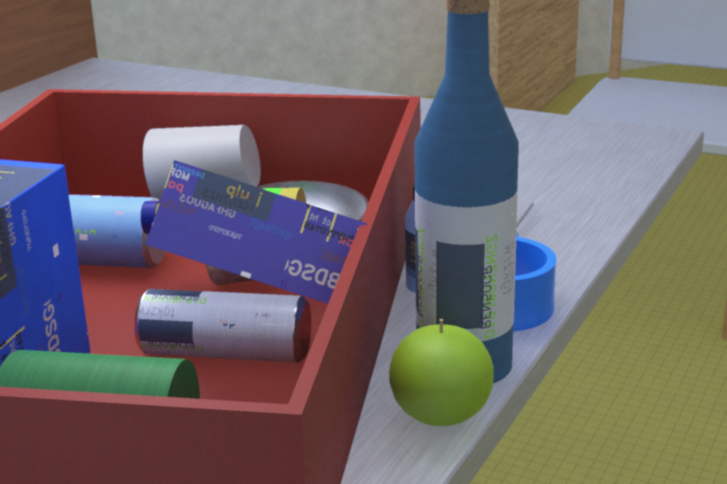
1. Camera-to-spot at (x=64, y=249) range? [centimeters]
89.2
2. Tell me whether the cup near (x=202, y=152) is closer to the camera than the can near (x=223, y=325).
No
3. How far does the camera sit from the spot at (x=327, y=319)? [centimeters]
74.2
4. Measure how much further back the spot at (x=556, y=366) is relative to the bottle near (x=467, y=195). [centimeters]
167.5
5. How far away does the box near (x=252, y=232) sit from the point where this was shot? [centimeters]
87.5
6. Determine whether the spot at (x=669, y=389) or the spot at (x=372, y=395) is closer to the camera.
spot at (x=372, y=395)
7. How far is the spot at (x=682, y=193) from me, looking through this camera? [centimeters]
338.3
8. Range to the spot at (x=276, y=425)? [centimeters]
64.6
